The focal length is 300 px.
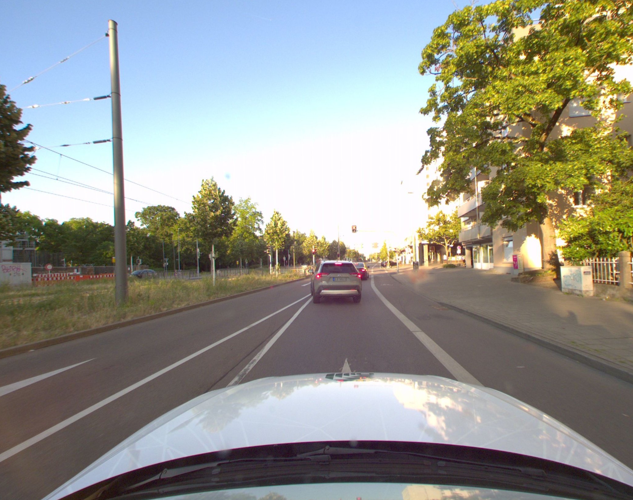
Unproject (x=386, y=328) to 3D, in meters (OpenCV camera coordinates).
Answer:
(1.66, 1.82, 6.77)

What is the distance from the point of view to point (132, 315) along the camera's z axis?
8709mm

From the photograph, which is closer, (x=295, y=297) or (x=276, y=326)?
(x=276, y=326)

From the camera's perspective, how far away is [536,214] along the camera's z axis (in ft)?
46.0

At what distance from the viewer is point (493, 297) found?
10322mm

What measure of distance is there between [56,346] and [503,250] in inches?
939

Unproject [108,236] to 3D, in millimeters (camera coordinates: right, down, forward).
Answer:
(-47625, -2853, 74347)

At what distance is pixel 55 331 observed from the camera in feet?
22.4

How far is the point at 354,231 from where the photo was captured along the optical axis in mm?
36581

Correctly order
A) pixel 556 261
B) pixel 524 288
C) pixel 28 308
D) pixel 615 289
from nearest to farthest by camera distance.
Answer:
1. pixel 615 289
2. pixel 28 308
3. pixel 524 288
4. pixel 556 261

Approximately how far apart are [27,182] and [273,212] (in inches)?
765

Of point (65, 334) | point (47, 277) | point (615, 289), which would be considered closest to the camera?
point (65, 334)

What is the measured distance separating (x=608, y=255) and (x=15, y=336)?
53.7 feet

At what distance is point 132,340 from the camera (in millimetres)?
6434

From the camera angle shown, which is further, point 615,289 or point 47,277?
point 47,277

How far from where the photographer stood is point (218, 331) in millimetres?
7048

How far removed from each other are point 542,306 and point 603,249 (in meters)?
3.08

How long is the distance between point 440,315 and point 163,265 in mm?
80023

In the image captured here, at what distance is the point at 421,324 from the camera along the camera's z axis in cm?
712

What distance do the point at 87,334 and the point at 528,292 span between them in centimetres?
1386

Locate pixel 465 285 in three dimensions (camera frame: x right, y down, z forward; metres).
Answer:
(8.09, 1.87, 15.22)

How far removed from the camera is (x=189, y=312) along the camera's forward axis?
9811 mm

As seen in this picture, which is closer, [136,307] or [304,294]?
[136,307]
